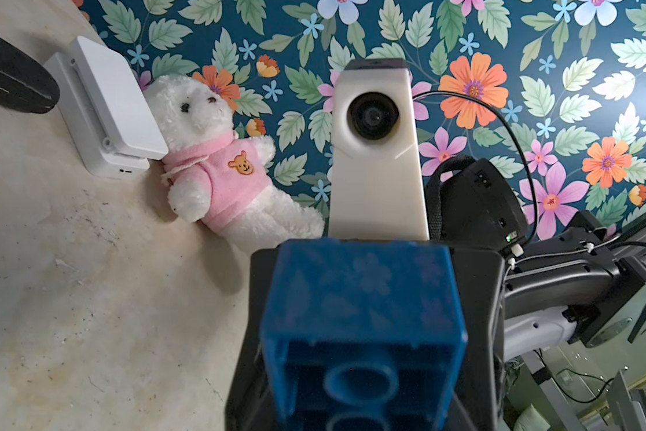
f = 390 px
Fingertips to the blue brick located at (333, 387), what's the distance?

36 millimeters.

